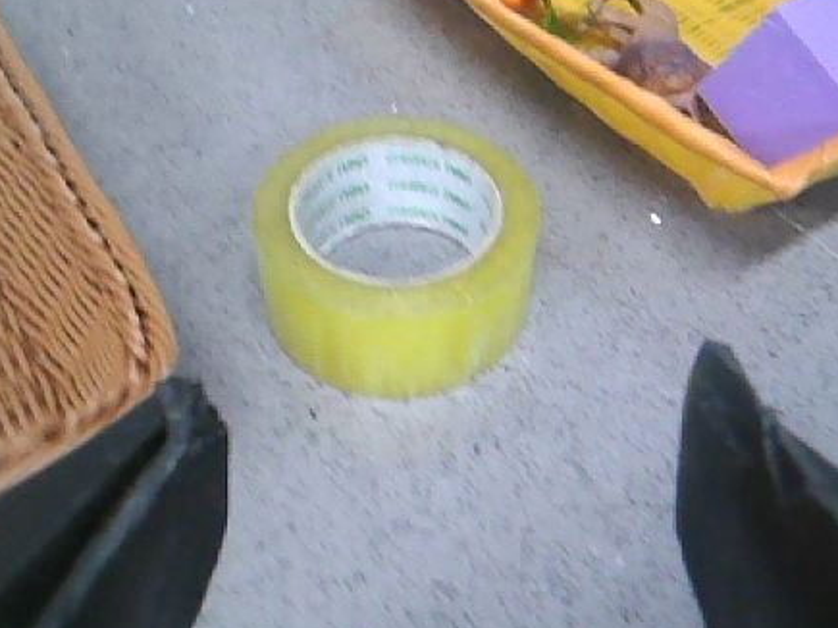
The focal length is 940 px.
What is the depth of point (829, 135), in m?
0.40
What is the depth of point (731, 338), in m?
0.39
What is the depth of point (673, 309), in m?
0.40
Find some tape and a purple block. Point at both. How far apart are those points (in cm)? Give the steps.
Tape: pixel (378, 336), depth ≈ 33.4 cm
Purple block: pixel (827, 62), depth ≈ 39.4 cm
Difference across the image ≈ 21.0 cm
Depth difference = 39.4 - 33.4 = 6.0 cm
Distance = sqrt(difference across the image^2 + depth difference^2) = sqrt(21.0^2 + 6.0^2) = 21.8 cm
